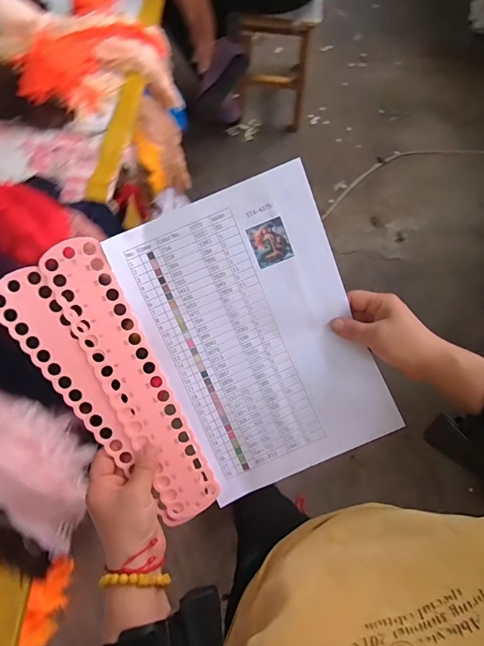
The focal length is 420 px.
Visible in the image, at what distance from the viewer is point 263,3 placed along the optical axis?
1.333 meters

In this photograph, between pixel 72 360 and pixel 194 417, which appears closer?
pixel 72 360

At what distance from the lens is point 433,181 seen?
5.352 feet

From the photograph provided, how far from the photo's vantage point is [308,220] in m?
0.412

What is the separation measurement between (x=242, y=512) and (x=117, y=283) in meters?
0.760

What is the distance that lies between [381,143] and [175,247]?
1693 mm

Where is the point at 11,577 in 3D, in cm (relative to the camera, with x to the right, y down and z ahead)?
(-32.9, 36.2, 59.7)

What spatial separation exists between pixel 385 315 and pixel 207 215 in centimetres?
20.3

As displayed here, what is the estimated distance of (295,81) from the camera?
1.616m

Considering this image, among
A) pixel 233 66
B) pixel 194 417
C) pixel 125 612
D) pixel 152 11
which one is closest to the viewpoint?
pixel 125 612

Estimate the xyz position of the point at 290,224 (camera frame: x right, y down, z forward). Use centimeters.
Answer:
(4.7, -9.7, 41.3)

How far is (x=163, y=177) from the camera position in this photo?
1.234 metres

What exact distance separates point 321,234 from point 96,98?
2.383ft

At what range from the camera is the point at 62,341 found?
1.290ft

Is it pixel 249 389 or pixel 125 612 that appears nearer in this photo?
pixel 125 612

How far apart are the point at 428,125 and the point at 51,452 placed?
1.851m

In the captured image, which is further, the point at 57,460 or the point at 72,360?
the point at 57,460

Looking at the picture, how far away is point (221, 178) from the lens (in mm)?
1584

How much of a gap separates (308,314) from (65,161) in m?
0.650

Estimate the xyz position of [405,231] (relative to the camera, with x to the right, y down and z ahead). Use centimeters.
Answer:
(66.5, -36.9, 170.2)

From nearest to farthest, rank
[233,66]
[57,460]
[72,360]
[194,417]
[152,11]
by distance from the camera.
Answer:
[72,360]
[194,417]
[57,460]
[152,11]
[233,66]

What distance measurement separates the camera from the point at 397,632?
236 millimetres

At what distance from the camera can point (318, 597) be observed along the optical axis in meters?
0.278
